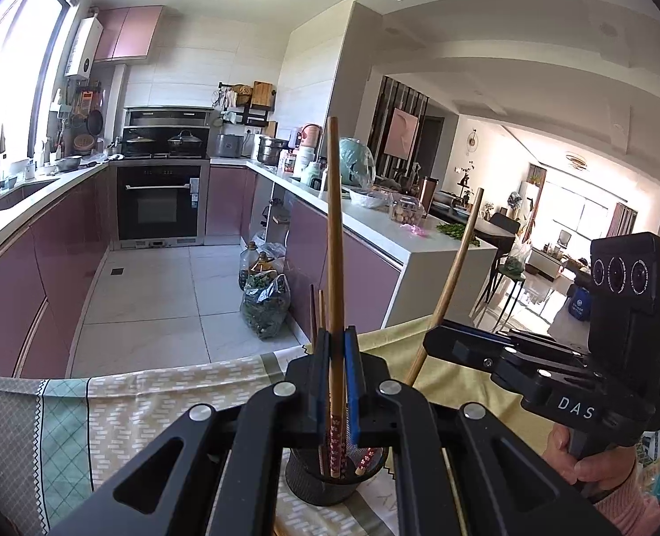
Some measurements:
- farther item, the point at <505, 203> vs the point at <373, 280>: the point at <505, 203>
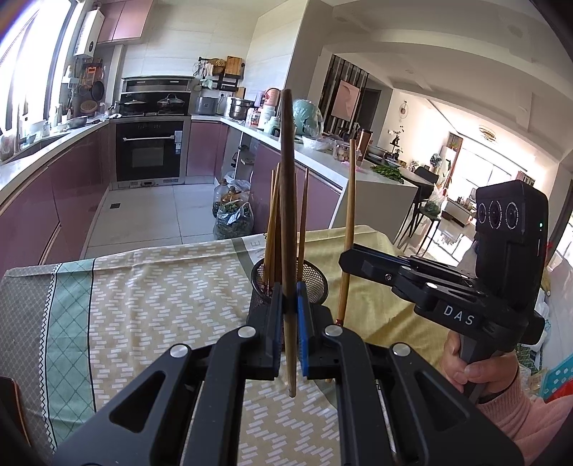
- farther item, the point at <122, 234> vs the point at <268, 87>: the point at <268, 87>
